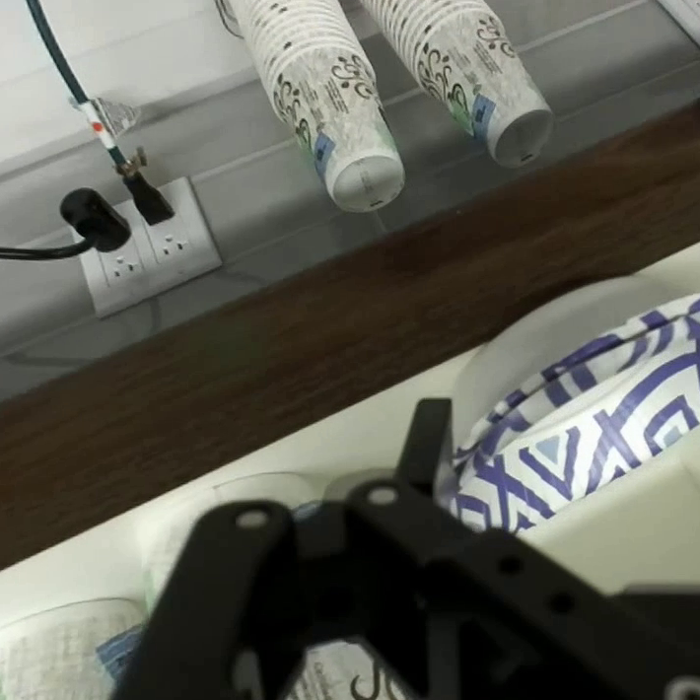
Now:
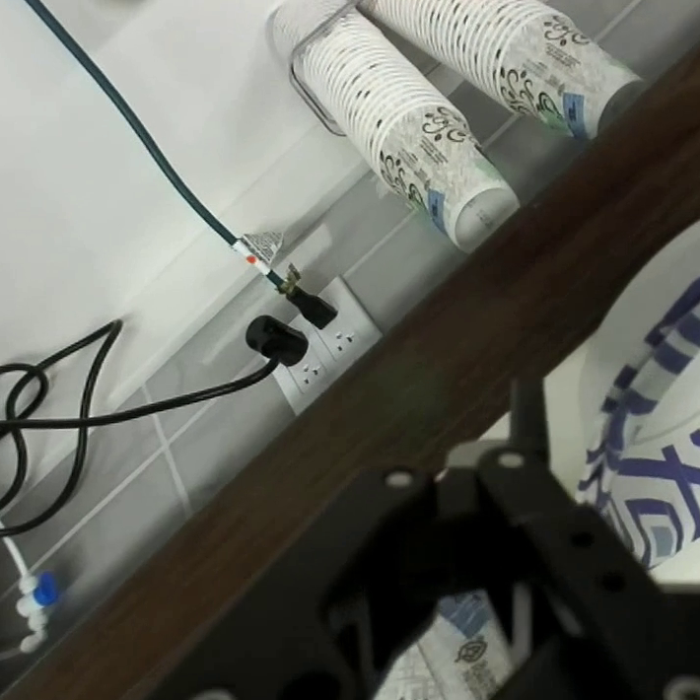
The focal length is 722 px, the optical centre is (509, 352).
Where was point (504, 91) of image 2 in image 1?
[421, 66]
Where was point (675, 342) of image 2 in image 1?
[565, 382]
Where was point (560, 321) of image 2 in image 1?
[452, 326]
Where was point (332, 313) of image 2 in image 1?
[168, 212]
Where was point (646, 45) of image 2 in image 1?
[558, 76]
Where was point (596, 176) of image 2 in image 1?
[519, 208]
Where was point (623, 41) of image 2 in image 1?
[540, 63]
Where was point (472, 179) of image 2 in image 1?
[368, 140]
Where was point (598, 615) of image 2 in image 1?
on the gripper
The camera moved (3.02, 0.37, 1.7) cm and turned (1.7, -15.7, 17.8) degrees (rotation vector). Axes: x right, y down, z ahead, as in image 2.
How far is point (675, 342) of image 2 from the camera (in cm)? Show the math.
Match in image 1: (565, 382)
Lens distortion: small
With the camera's turn undone = (565, 382) rotated by (-1.7, 15.7, -17.8) degrees = (781, 354)
Shift in x = 781 − 675 = 106 px
Pixels from centre = 781 − 509 = 272 px
Depth = (focal length × move right − pixels from centre × move ahead) ÷ shift = (722 × 3.02 − 272 × 1.7) ÷ 106 = (2180.44 − 462.4) ÷ 106 = 1718.04 ÷ 106 = 16.2 cm
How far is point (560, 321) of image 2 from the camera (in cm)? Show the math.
Match in image 1: (452, 326)
Lens distortion: small
With the camera's turn undone = (452, 326) rotated by (-1.7, 15.7, -17.8) degrees = (647, 335)
Shift in x = 647 − 560 = 87 px
Pixels from centre = 647 − 509 = 138 px
Depth = (focal length × move right − pixels from centre × move ahead) ÷ shift = (722 × 3.02 − 138 × 1.7) ÷ 87 = (2180.44 − 234.6) ÷ 87 = 1945.84 ÷ 87 = 22.4 cm
